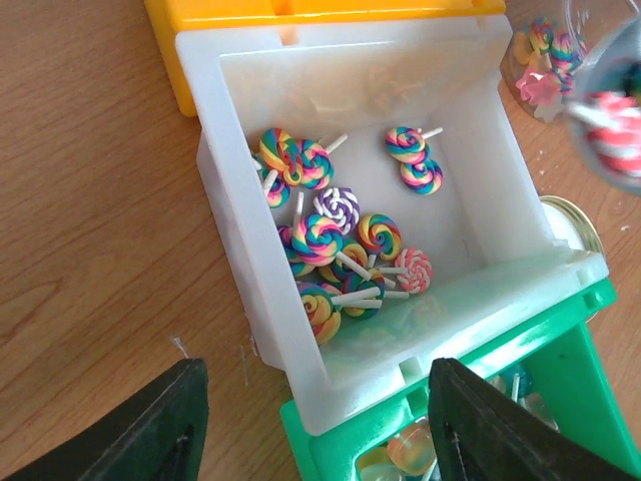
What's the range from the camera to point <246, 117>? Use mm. 159
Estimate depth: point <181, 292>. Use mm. 173
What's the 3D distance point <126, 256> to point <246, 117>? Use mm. 78
